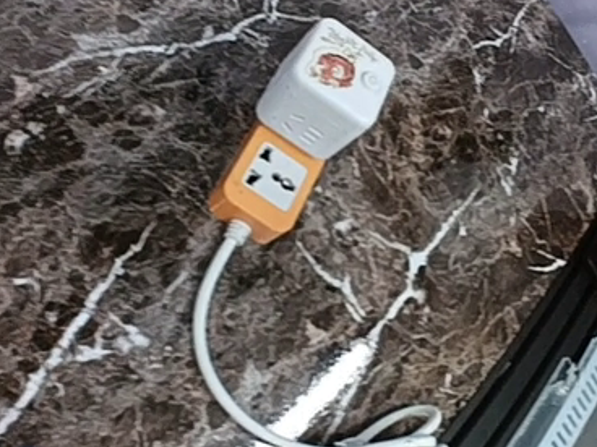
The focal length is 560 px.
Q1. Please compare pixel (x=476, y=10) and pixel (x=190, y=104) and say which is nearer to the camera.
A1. Pixel (x=190, y=104)

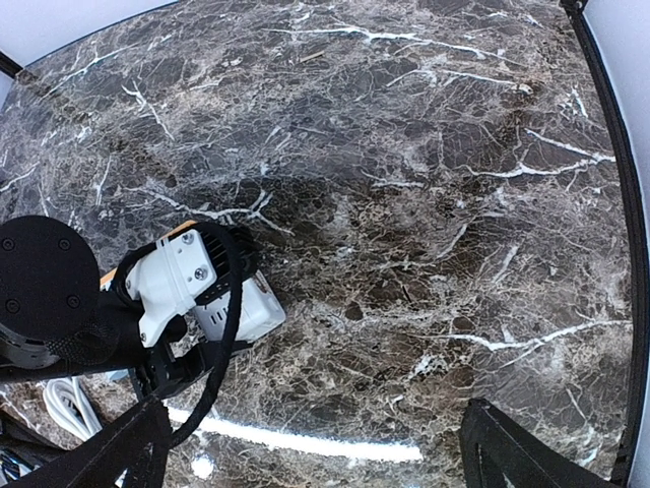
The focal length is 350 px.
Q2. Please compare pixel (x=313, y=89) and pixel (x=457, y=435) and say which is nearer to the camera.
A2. Pixel (x=457, y=435)

